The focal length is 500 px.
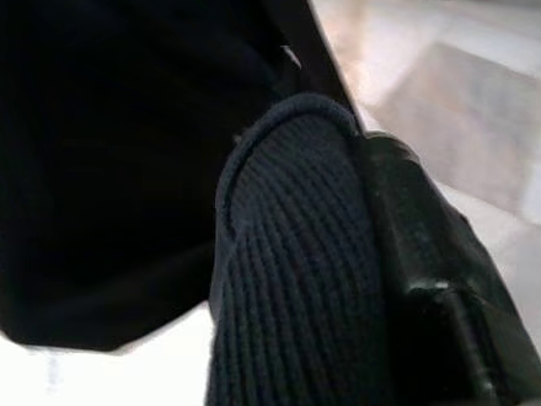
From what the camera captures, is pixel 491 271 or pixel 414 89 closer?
pixel 491 271

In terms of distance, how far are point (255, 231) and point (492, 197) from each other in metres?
0.764

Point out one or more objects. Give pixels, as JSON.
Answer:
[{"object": "black garment", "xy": [289, 310]}]

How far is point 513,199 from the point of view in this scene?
0.736m

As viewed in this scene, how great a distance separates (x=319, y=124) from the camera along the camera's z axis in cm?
7.5

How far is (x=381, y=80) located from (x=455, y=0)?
222 millimetres

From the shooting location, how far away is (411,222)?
61 mm

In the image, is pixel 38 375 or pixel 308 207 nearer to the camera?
pixel 308 207

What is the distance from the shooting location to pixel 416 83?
860 millimetres

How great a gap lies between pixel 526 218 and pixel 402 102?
28.3 cm

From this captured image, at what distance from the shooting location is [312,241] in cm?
5.9

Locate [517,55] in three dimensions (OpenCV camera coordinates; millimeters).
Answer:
(428, -255, 826)

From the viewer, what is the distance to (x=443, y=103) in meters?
0.827

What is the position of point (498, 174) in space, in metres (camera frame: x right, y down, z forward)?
(0.359, -0.046, 0.756)

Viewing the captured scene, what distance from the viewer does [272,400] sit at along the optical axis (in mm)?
64

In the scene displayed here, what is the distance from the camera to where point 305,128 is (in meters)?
0.074

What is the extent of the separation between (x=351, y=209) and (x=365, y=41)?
0.941 meters
